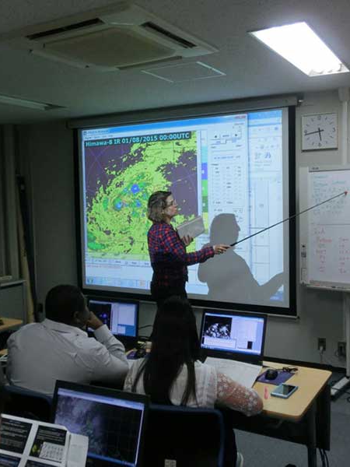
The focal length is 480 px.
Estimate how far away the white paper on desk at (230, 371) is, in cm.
251.2
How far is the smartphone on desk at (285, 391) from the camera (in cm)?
227.7
